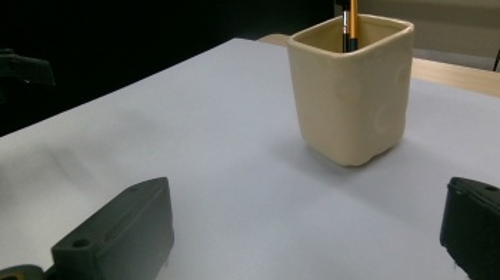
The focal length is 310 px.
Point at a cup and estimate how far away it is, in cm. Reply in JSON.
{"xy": [350, 85], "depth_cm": 22.8}
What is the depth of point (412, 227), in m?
0.228
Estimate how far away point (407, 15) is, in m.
1.379
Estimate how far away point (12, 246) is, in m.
0.290
